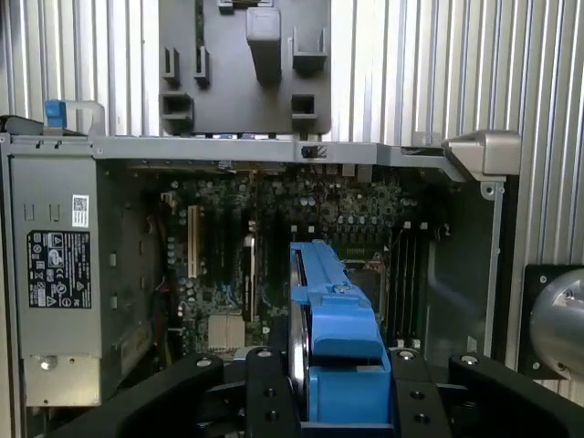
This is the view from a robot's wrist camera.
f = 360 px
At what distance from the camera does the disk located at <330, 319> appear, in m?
0.109 metres
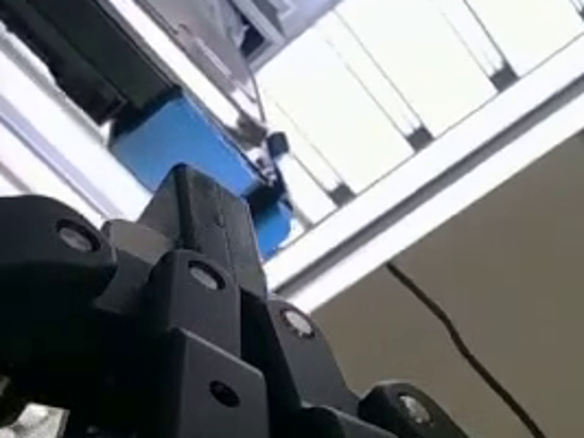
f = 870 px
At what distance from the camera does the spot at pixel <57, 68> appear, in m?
0.173 metres
